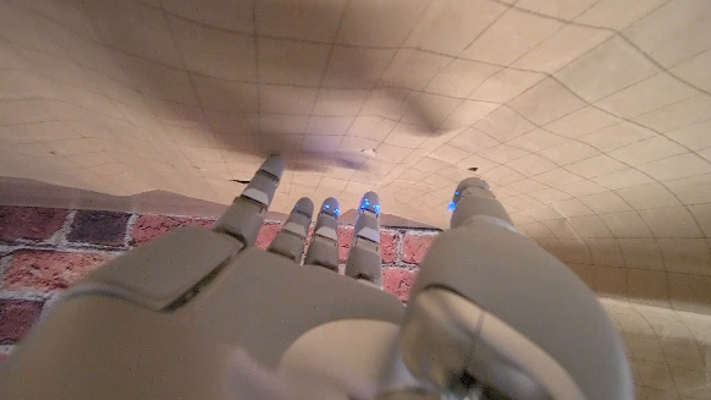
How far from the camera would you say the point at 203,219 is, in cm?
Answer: 49.1cm
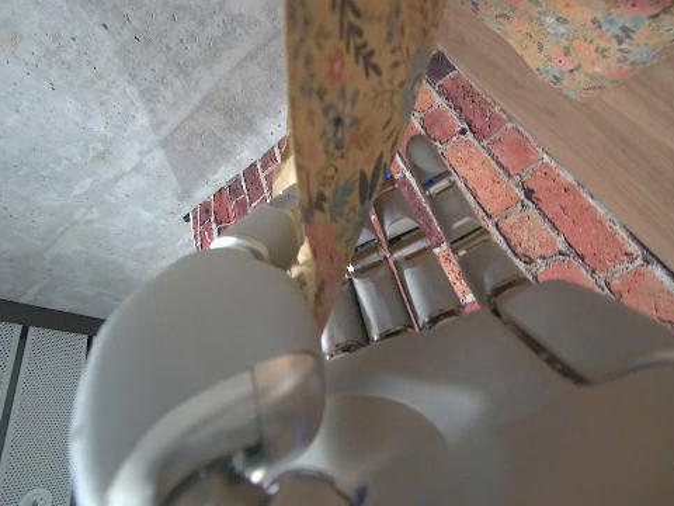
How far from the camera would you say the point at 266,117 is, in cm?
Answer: 96.2cm
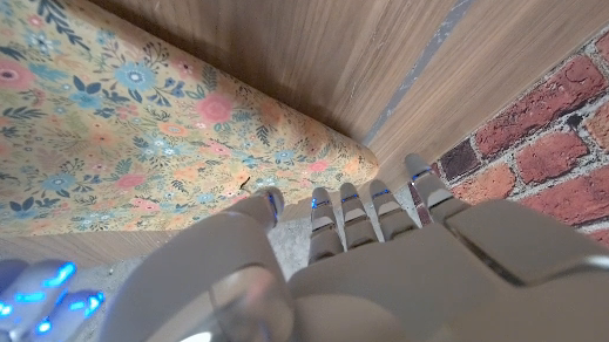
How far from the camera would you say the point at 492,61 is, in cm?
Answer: 30.1cm
